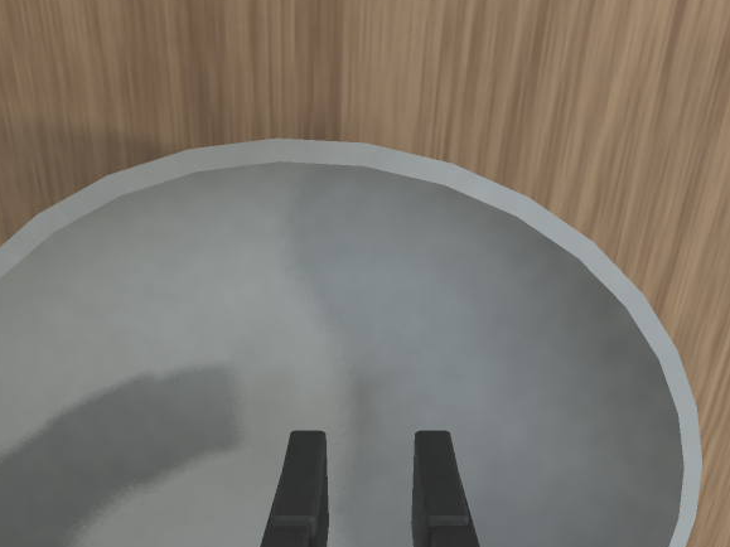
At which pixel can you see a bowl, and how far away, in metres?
[339, 330], 0.128 metres

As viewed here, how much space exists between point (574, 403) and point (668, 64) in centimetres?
7.3

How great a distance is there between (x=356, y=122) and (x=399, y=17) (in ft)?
0.072

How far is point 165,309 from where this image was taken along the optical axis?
119mm

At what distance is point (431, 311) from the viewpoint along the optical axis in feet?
0.411

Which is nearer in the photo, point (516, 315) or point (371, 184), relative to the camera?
point (371, 184)

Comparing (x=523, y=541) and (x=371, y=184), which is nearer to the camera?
(x=371, y=184)

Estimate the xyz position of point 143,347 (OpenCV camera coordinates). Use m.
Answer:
(-0.049, 0.016, 0.121)

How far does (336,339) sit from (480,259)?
1.64 inches

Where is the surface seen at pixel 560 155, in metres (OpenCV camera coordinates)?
(0.043, -0.026, 0.117)

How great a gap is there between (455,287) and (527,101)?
4.2 cm

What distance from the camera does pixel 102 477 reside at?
0.123m

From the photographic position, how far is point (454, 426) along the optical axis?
0.136m

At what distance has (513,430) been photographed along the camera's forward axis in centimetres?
12.8

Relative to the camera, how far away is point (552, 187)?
0.120 metres

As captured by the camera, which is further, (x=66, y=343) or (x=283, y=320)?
(x=283, y=320)

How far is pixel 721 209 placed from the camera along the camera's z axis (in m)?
0.121

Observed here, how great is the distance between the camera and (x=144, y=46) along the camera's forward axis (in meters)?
0.110
